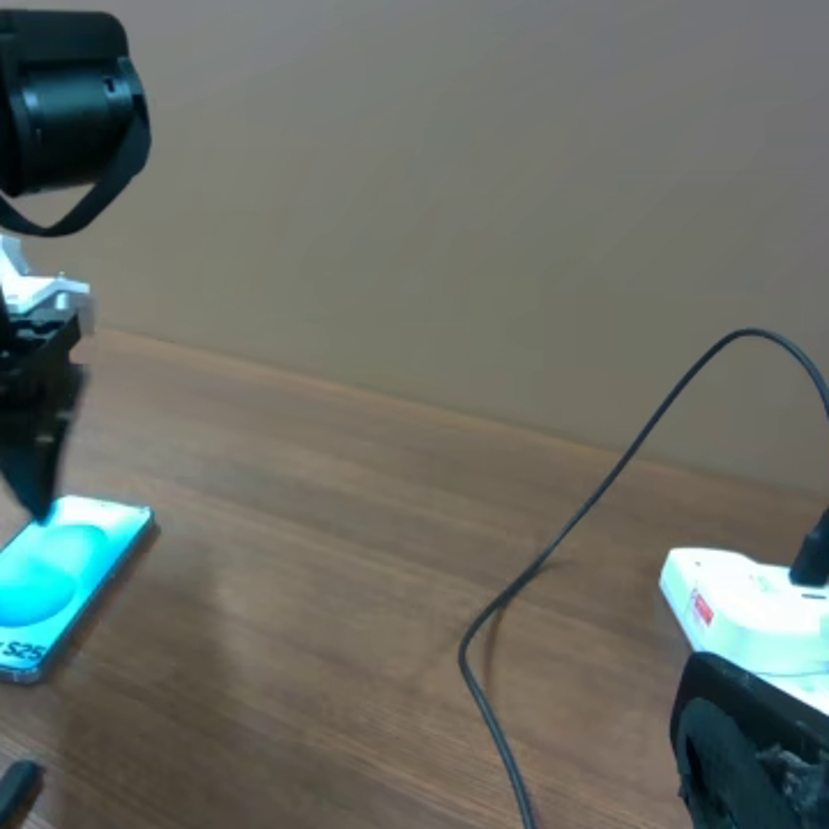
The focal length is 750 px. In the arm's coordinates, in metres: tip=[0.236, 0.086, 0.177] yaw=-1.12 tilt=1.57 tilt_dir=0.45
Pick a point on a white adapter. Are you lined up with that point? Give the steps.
White adapter: pixel (786, 629)
Where the gripper would land if it went straight down: below the picture
Gap right in the picture: about 0.217 m
Gap up in the picture: about 0.186 m
Picture right, in the arm's axes = (cos(yaw), sin(yaw)) = (cos(-1.12), sin(-1.12)) = (0.436, -0.900)
Picture up, in the arm's axes = (-sin(yaw), cos(yaw)) = (0.900, 0.436)
Move = gap right * picture right + gap up * picture up = 0.217 * (0.436, -0.900) + 0.186 * (0.900, 0.436) = (0.262, -0.114) m
Goal = tip + move = (0.236, 0.086) + (0.262, -0.114) = (0.498, -0.028) m
Length of the move = sqrt(0.262^2 + (-0.114)^2) = 0.286 m
Lined up (within 0.02 m)? 0.286 >= 0.02, so no
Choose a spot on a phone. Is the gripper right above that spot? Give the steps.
Phone: pixel (8, 622)
Where the gripper would land if it went straight down: below the picture
Gap right in the picture: about -0.138 m
Gap up in the picture: about 0.217 m
Picture right, in the arm's axes = (cos(yaw), sin(yaw)) = (cos(-1.12), sin(-1.12)) = (0.436, -0.900)
Picture up, in the arm's axes = (-sin(yaw), cos(yaw)) = (0.900, 0.436)
Move = gap right * picture right + gap up * picture up = -0.138 * (0.436, -0.900) + 0.217 * (0.900, 0.436) = (0.135, 0.219) m
Goal = tip + move = (0.236, 0.086) + (0.135, 0.219) = (0.371, 0.305) m
Length of the move = sqrt(0.135^2 + 0.219^2) = 0.257 m
Lined up (within 0.02 m)? 0.257 >= 0.02, so no
